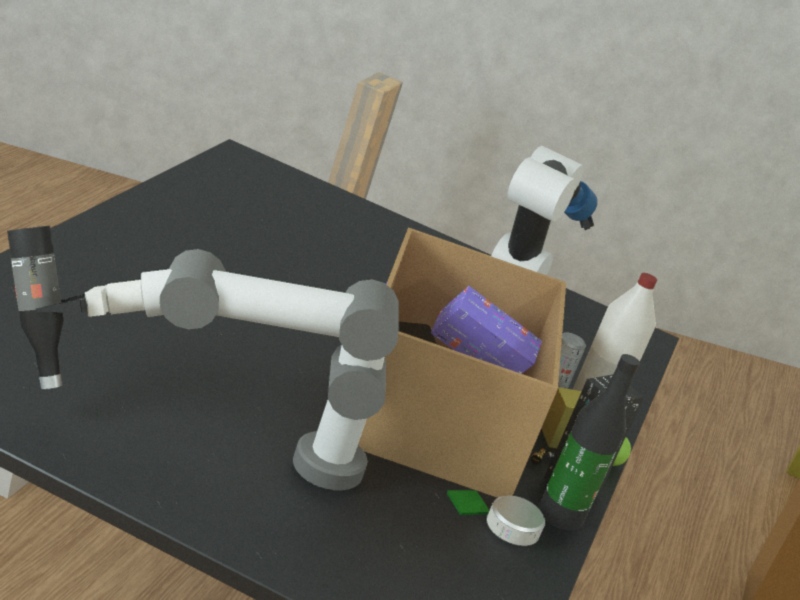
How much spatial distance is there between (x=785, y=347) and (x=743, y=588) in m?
1.635

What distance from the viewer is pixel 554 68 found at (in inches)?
179.80

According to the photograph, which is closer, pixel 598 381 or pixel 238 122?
pixel 598 381

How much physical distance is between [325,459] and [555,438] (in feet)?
1.570

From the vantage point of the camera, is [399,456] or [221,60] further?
[221,60]

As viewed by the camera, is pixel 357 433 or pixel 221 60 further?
pixel 221 60

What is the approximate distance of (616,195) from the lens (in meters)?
4.785

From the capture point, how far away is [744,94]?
459.9cm

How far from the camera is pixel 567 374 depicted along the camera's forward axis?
2.326 m

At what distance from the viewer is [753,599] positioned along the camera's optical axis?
343.8cm

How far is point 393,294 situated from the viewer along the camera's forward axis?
1.879 meters

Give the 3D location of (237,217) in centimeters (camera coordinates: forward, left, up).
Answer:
(265.8, 33.5, 17.0)

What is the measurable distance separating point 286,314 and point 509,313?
0.626 meters

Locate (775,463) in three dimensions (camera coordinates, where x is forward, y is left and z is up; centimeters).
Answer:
(436.3, -127.1, -55.3)

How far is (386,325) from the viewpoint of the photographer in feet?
5.950

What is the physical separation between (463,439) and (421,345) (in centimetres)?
17.4

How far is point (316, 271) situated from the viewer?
255.3 centimetres
